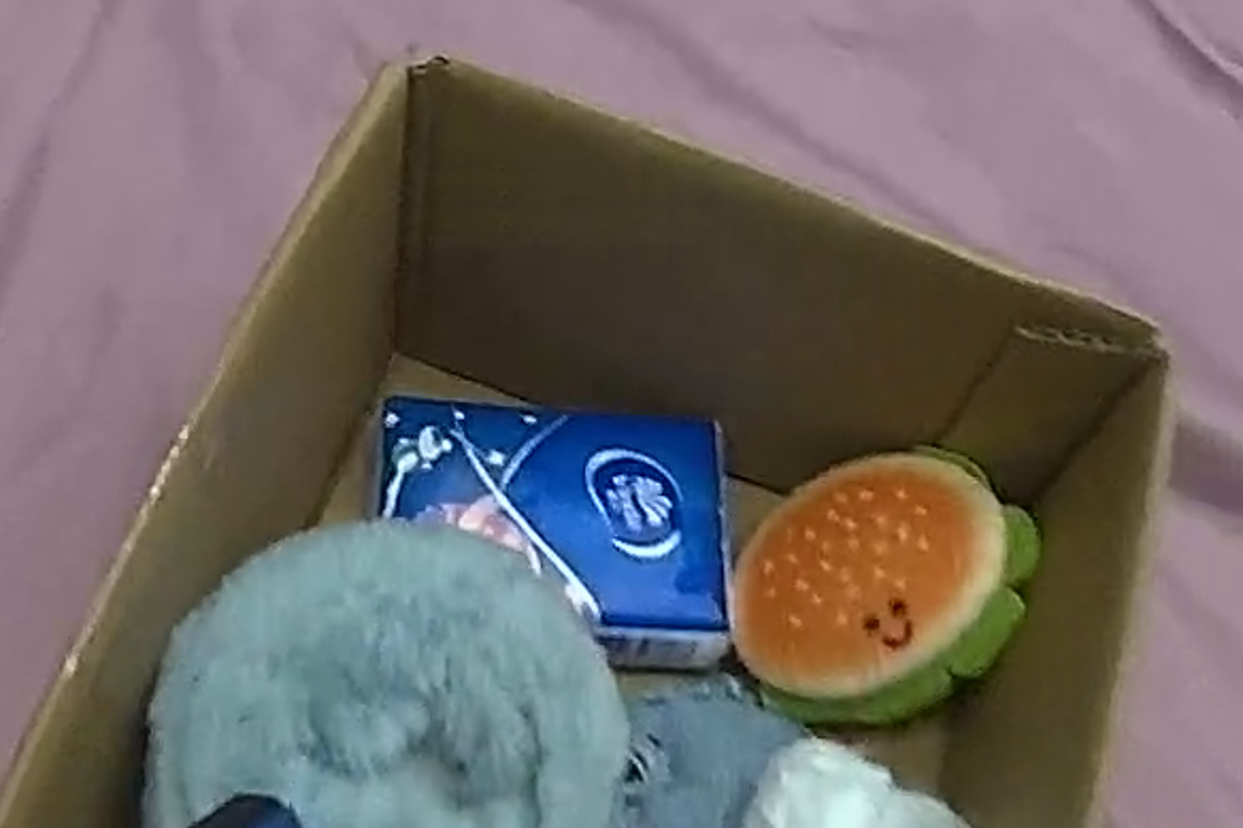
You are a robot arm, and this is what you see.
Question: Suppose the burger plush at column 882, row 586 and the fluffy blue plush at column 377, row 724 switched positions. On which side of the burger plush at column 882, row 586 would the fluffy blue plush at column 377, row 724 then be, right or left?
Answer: Right

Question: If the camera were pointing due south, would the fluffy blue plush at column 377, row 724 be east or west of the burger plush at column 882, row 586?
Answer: East

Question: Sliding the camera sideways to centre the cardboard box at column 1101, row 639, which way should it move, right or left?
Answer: Right

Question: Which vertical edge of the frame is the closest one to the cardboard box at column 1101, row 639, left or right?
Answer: Right

